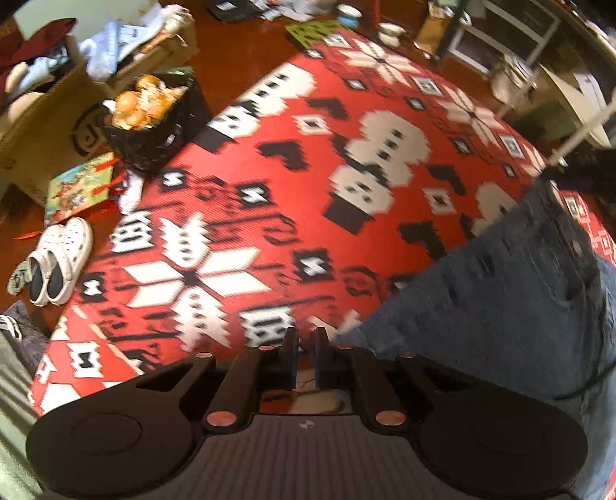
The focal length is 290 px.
I'd like the distance from the camera to pixel (434, 347). Use a full sentence. -> The distance from the camera to pixel (434, 347) comes out to 7 in.
The picture book at (81, 187) is less than 40 in from camera, true? (Y/N) -> Y
What depth does the camera see pixel (366, 181) at? Use a full sentence. -> Measured from the camera, pixel (366, 181) is 9 in away.
How far away does the red cloth at (270, 173) sit from the point where this was shot? Use a full sentence. -> The scene depth at the red cloth at (270, 173) is 8 in.
